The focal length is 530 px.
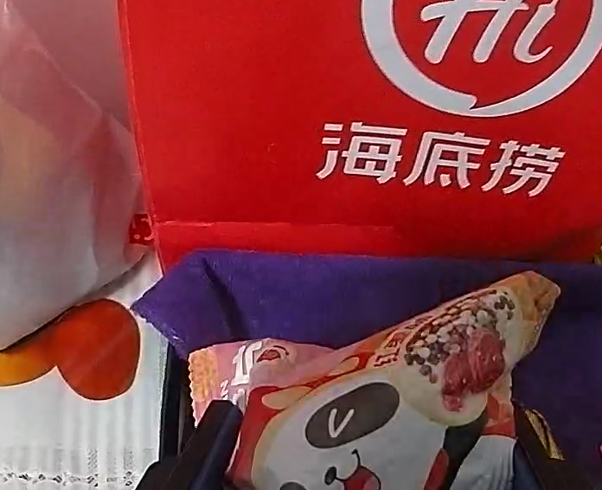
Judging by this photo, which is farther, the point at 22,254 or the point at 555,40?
the point at 22,254

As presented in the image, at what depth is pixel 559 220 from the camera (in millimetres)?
217

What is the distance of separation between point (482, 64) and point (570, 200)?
86mm

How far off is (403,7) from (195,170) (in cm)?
9.3

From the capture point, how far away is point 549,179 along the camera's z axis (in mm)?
198

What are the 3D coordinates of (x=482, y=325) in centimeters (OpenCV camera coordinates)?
(3.4, 1.5, 9.5)

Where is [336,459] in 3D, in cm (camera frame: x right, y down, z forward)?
(0.6, 3.8, 8.9)

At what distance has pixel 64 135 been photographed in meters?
0.196

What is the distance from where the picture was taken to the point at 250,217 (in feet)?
0.698

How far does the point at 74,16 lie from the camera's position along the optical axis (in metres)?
0.230

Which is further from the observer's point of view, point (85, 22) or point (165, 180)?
point (85, 22)

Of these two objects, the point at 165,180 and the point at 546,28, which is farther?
the point at 165,180

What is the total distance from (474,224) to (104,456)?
183 millimetres

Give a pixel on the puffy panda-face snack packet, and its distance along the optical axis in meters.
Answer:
(374, 455), 0.088 meters

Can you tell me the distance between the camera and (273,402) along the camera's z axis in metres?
0.104

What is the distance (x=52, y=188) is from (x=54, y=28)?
3.92 inches

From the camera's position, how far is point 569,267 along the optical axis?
0.234 metres

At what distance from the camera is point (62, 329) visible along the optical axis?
0.229 m
